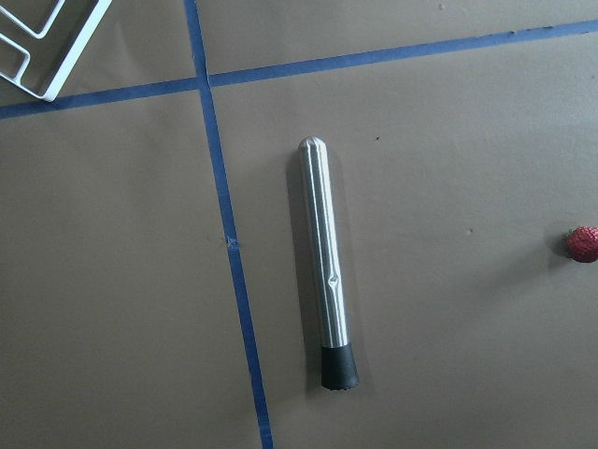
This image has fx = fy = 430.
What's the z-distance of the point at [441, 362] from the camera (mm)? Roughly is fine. 385mm
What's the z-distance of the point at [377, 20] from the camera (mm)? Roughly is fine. 360mm
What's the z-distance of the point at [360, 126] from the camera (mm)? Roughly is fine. 366mm
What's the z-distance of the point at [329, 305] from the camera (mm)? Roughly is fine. 356mm
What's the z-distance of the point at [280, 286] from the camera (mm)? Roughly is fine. 371mm
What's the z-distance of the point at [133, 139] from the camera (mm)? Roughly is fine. 353mm
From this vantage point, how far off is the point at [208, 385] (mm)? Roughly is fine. 372mm
